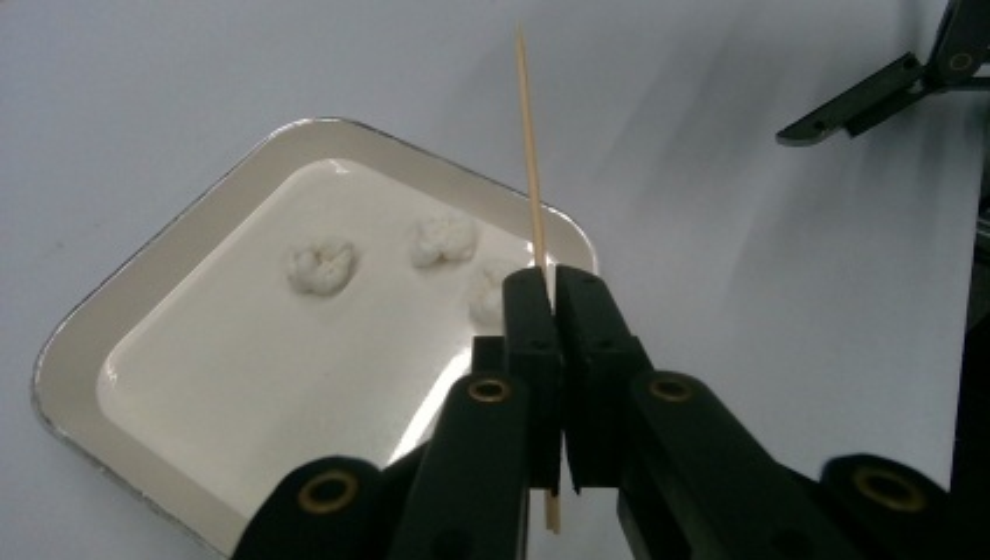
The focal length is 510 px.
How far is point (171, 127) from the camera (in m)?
0.240
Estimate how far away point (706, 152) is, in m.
0.239
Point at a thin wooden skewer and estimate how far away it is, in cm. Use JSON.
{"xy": [521, 50], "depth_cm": 26.8}
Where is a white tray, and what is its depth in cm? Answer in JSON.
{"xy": [218, 379], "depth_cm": 17.6}
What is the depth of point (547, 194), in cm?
22.4
